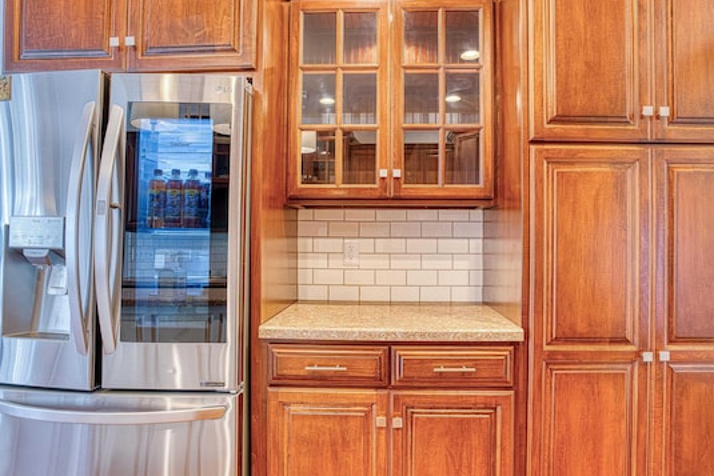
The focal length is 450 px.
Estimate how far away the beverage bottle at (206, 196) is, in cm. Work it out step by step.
Endpoints: (206, 171), (204, 228)
True span ≈ 19.2 cm
Span in the image = sqrt((206 - 204)^2 + (228 - 171)^2) = 57 px
Depth = focal length * true span / span in the image = 450 * 19.2 / 57 = 151.6 cm
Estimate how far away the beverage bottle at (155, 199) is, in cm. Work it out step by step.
Endpoints: (158, 169), (155, 229)
True span ≈ 20.1 cm
Span in the image = sqrt((158 - 155)^2 + (229 - 169)^2) = 60 px
Depth = focal length * true span / span in the image = 450 * 20.1 / 60 = 150.8 cm
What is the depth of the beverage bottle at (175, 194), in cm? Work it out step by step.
Endpoints: (175, 168), (173, 227)
True span ≈ 19.8 cm
Span in the image = sqrt((175 - 173)^2 + (227 - 168)^2) = 59 px
Depth = focal length * true span / span in the image = 450 * 19.8 / 59 = 151.0 cm
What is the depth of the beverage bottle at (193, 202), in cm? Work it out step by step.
Endpoints: (193, 169), (191, 228)
True span ≈ 19.9 cm
Span in the image = sqrt((193 - 191)^2 + (228 - 169)^2) = 59 px
Depth = focal length * true span / span in the image = 450 * 19.9 / 59 = 151.8 cm
